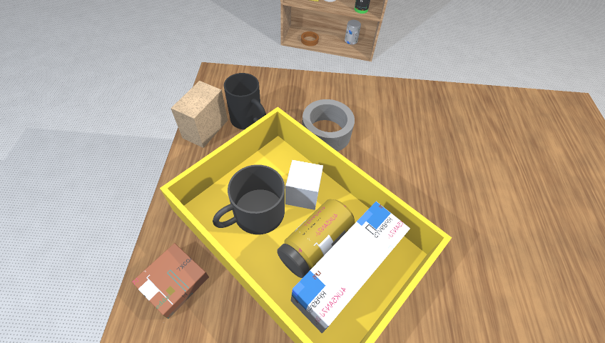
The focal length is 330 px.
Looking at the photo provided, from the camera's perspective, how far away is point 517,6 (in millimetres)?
2206

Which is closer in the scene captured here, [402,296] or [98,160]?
[402,296]

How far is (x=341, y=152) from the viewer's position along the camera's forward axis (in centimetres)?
67.8

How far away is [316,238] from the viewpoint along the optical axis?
50.0cm

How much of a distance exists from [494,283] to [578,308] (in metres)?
0.130

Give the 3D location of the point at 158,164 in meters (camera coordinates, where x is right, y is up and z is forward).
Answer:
(-0.597, 0.028, 1.367)

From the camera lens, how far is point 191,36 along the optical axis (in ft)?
6.101

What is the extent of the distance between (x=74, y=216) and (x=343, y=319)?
115.9cm

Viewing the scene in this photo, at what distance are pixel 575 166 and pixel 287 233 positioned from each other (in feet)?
2.018

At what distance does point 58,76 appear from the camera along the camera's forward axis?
1630mm

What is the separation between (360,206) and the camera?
606 millimetres

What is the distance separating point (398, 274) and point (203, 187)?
36.9 centimetres

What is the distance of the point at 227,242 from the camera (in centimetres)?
55.6

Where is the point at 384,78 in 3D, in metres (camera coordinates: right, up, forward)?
(0.203, 0.229, 0.813)

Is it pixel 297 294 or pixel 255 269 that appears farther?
pixel 255 269

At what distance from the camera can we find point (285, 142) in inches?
26.83

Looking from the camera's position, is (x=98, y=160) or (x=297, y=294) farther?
(x=98, y=160)

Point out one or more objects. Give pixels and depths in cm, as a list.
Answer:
- block [303,184]: 54.9 cm
- mug [255,196]: 60.3 cm
- box [347,266]: 46.8 cm
